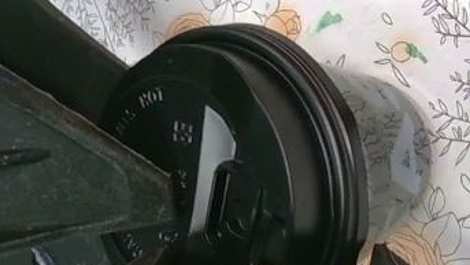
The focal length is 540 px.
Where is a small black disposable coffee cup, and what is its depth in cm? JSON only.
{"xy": [276, 142], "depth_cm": 12.1}
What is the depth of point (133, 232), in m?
0.157
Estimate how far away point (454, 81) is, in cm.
20.3
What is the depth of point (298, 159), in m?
0.122
